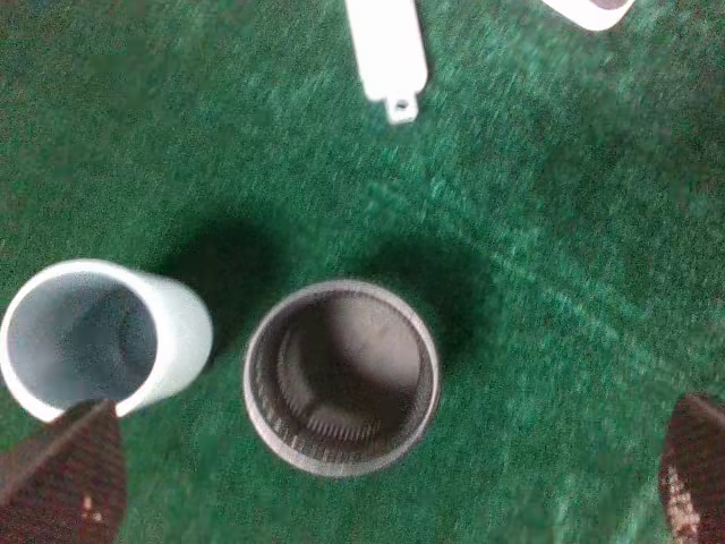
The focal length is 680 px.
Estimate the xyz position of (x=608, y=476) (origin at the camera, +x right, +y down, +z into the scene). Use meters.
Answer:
(0.137, 0.114, 0.394)

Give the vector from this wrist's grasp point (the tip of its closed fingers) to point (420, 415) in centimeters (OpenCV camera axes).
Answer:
(2.1, 3.5, 19.6)

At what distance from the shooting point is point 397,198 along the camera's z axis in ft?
1.323

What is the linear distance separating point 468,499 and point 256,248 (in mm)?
189

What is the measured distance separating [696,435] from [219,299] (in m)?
0.321

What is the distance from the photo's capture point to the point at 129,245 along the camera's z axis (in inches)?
15.88

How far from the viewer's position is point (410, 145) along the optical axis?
40.5 centimetres

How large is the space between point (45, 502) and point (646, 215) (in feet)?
1.227

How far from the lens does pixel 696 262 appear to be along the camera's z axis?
40.0 cm

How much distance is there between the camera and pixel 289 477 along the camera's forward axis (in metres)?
0.396

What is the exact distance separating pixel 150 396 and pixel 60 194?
0.160 meters

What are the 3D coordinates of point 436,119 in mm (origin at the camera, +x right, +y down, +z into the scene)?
(40, -92, 405)

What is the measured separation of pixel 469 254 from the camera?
0.401 metres

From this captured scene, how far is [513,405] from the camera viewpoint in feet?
1.302

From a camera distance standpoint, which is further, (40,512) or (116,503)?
(116,503)

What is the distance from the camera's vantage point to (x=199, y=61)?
408 mm

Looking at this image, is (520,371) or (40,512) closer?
(40,512)

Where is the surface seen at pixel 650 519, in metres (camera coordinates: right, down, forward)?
(0.160, 0.138, 0.393)

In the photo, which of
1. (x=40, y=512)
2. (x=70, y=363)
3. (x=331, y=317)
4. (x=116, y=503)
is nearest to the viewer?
(x=40, y=512)

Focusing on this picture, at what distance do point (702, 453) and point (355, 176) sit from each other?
12.31 inches

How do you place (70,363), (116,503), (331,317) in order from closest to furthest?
(116,503), (70,363), (331,317)

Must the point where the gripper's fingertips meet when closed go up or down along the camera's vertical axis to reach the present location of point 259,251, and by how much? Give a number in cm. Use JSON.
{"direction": "up", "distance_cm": 4.5}

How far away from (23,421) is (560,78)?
0.370 metres

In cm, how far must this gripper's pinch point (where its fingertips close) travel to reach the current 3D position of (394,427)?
24.1

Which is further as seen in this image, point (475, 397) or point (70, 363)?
point (475, 397)

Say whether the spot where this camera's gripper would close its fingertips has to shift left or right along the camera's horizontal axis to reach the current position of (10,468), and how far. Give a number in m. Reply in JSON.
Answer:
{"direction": "left", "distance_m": 0.052}

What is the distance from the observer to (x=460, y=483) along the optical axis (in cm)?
39.5
